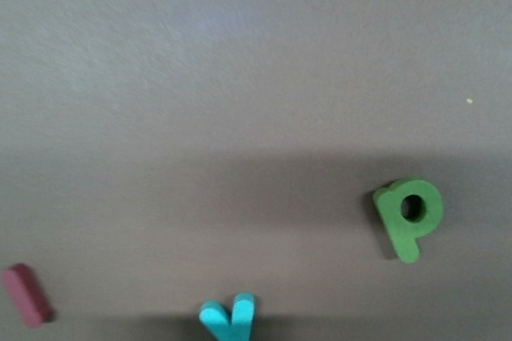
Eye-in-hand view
<question>Looking at this photo, what's the depth of the dark red bar-shaped letter?</question>
<answer>0.175 m</answer>
<question>Longest visible extent of the dark red bar-shaped letter?</question>
<answer>0.028 m</answer>
